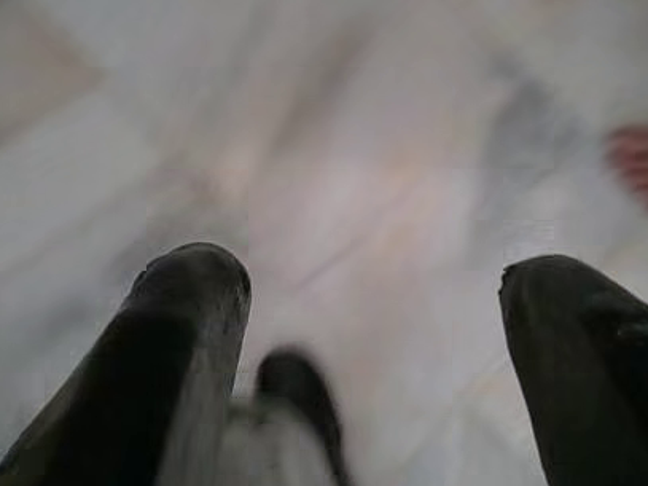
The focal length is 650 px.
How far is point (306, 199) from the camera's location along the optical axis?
63.4 cm

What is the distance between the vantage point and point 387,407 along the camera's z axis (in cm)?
61.5

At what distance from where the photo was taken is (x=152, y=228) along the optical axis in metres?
0.655

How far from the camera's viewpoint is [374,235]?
625mm

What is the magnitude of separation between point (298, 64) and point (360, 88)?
0.218 feet

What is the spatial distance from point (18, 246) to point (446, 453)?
483mm

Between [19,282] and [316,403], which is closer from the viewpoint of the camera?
[316,403]

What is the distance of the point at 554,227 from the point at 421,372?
7.46 inches

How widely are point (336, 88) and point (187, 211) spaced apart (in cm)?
19.3

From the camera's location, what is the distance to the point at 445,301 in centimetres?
61.5

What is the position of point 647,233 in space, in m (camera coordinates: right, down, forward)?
(0.312, -0.009, 0.605)

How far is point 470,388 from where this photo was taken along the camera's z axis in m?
0.606

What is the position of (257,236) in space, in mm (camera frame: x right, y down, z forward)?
(-65, -7, 641)

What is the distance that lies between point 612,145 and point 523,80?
0.107 m

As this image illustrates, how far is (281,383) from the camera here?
1.968ft

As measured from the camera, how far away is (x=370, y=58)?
62.8cm

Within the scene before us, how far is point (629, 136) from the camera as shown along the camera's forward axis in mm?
609

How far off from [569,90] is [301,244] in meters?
0.301

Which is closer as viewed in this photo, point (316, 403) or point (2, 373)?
point (316, 403)

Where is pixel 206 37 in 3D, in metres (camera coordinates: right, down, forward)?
(-0.118, -0.207, 0.649)
